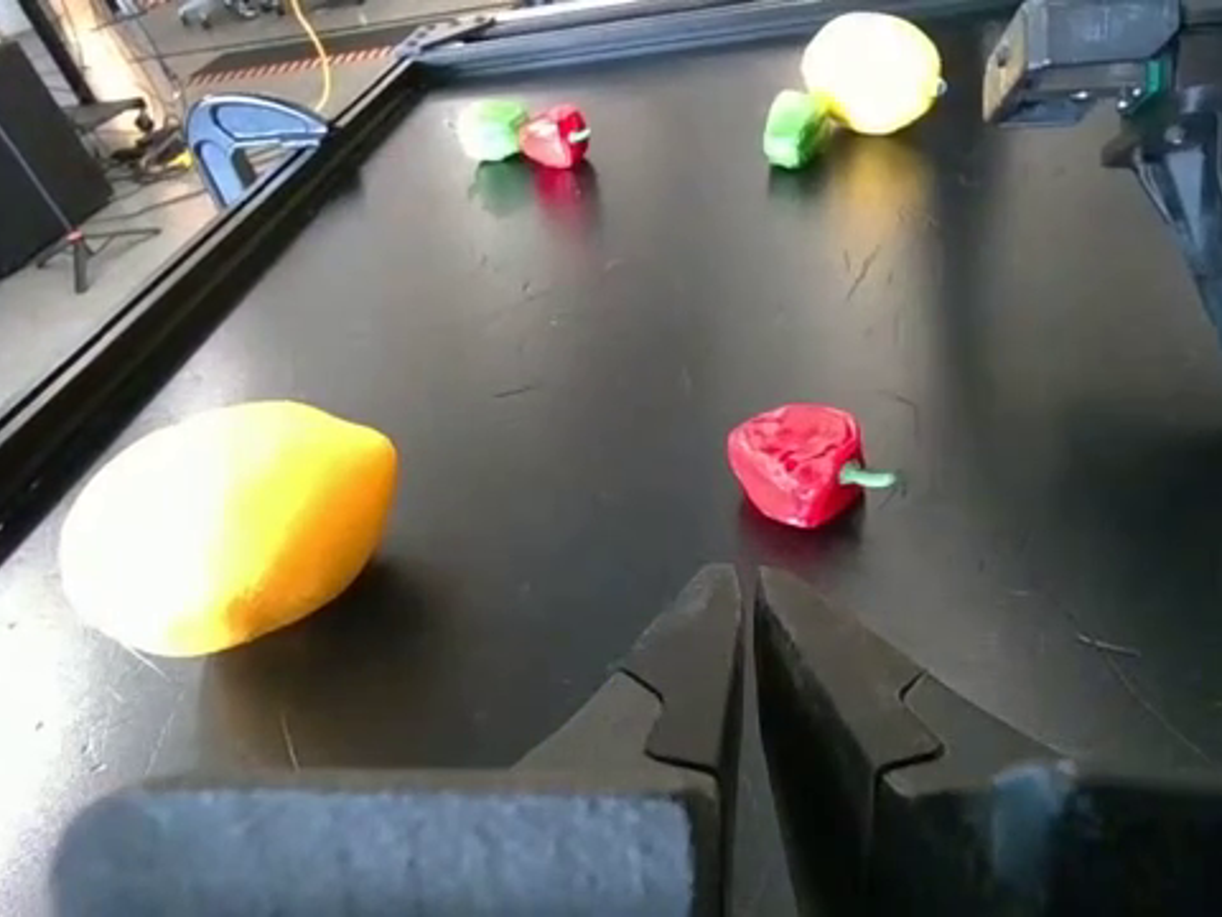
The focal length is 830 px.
Suppose a straight sweep across the picture passes the lemon and then the red pepper located at x=798, y=469. Does it end on the left or right side? -> right
Which side of the frame, right or left, is free of the lemon? -> right
